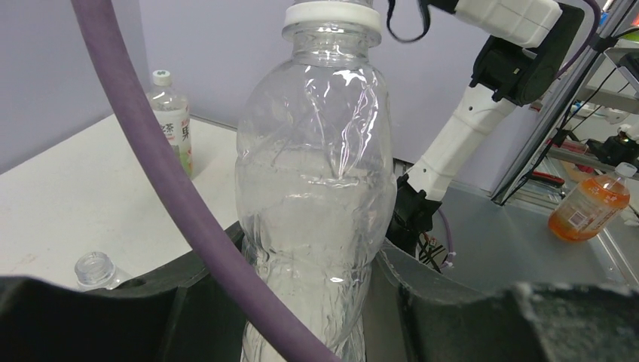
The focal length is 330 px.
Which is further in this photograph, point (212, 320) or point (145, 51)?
point (145, 51)

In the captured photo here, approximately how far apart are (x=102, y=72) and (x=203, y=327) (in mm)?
61

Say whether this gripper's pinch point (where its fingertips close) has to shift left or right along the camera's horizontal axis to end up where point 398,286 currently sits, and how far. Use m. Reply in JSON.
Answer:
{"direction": "right", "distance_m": 0.023}

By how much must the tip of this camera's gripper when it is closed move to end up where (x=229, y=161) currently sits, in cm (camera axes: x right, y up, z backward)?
(-20.6, 7.3, -63.1)

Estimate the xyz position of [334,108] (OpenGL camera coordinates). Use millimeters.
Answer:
(5, 21, -91)

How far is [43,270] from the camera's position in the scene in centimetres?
49.0

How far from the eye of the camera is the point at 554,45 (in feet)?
1.293

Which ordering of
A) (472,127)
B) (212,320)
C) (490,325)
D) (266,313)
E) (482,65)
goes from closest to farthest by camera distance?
(490,325)
(266,313)
(212,320)
(482,65)
(472,127)

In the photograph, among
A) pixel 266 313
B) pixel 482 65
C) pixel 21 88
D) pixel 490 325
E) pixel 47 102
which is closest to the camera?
pixel 490 325

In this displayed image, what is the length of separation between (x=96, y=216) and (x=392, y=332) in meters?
0.665

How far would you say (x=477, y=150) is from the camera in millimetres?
824

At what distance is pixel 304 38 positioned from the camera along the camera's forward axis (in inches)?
3.75

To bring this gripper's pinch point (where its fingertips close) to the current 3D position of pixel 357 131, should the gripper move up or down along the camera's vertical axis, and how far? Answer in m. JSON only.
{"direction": "up", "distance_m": 0.032}

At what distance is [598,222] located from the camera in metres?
0.708

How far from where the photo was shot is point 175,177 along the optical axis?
2.49 inches

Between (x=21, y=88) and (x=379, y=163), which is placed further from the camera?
(x=21, y=88)

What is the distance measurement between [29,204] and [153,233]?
232 millimetres

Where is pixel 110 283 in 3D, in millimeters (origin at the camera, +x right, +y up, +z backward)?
(-195, -93, -303)

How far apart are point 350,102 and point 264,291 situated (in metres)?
0.055

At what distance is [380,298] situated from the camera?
0.277 feet

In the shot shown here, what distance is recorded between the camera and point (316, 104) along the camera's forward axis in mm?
90

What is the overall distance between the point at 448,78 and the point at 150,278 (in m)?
0.793

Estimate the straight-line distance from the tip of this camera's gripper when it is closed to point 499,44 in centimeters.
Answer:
42.3

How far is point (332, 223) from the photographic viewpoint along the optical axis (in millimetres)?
91

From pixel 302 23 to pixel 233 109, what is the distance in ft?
2.952

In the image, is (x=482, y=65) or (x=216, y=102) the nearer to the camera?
(x=482, y=65)

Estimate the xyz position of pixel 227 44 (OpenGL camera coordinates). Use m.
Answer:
(-0.230, 0.360, -0.834)
